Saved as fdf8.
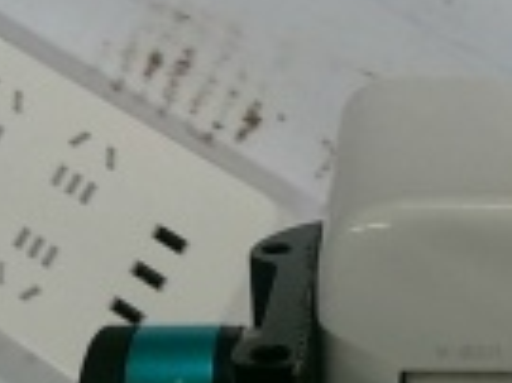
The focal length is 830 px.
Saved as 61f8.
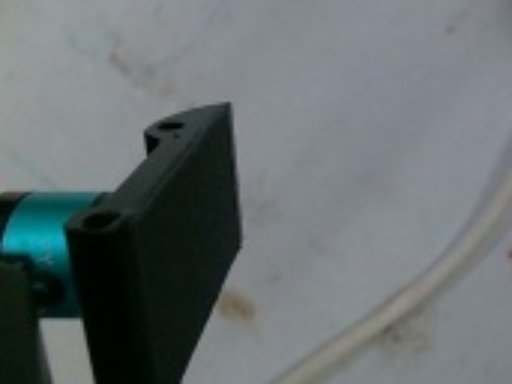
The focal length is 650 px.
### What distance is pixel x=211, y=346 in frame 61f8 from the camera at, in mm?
277

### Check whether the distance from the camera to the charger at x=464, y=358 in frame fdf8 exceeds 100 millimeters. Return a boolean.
false

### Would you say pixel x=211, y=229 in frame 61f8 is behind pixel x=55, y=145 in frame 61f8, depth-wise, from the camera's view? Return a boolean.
false

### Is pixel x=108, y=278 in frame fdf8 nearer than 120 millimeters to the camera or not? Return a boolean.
false

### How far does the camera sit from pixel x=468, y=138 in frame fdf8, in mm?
95

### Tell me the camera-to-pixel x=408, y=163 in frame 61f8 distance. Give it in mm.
244

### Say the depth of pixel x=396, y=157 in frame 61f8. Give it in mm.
245

